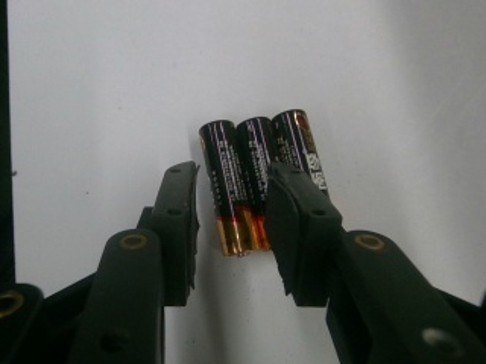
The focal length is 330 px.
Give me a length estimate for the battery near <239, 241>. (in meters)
0.049
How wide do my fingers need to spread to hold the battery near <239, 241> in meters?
0.012
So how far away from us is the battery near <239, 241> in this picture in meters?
0.116
